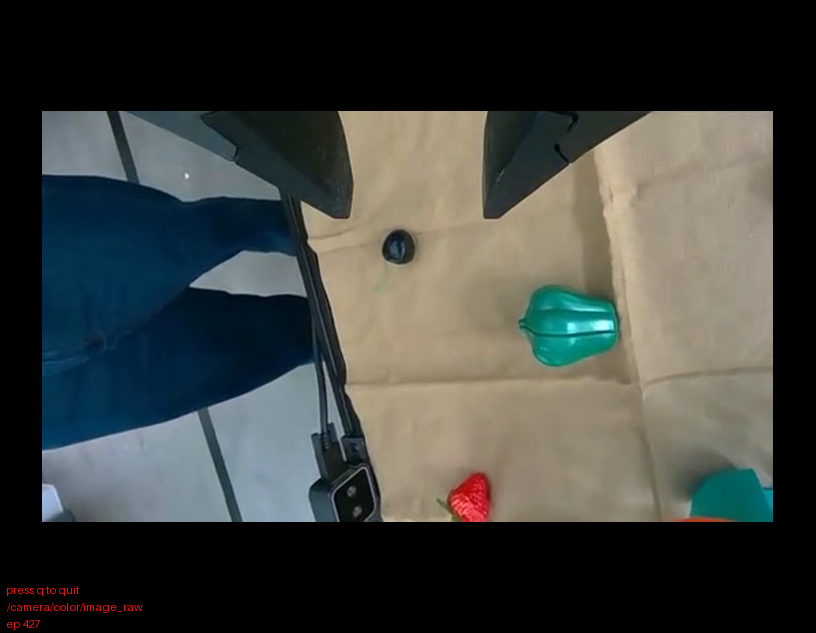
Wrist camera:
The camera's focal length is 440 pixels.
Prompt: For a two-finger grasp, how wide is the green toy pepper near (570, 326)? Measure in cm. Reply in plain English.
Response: The breadth of the green toy pepper near (570, 326) is about 5.5 centimeters.

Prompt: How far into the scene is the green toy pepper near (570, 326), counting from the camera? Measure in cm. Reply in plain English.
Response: The camera is separated from the green toy pepper near (570, 326) by 26.1 centimeters.

